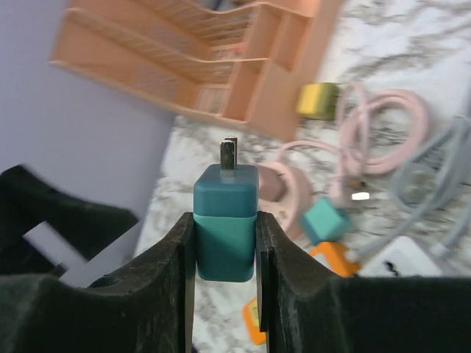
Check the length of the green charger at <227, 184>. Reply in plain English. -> In real life, the green charger at <227, 184> is about 6cm long.
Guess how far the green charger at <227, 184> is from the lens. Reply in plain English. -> Measured from the camera, the green charger at <227, 184> is 13cm away.
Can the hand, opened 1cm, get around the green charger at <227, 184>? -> No
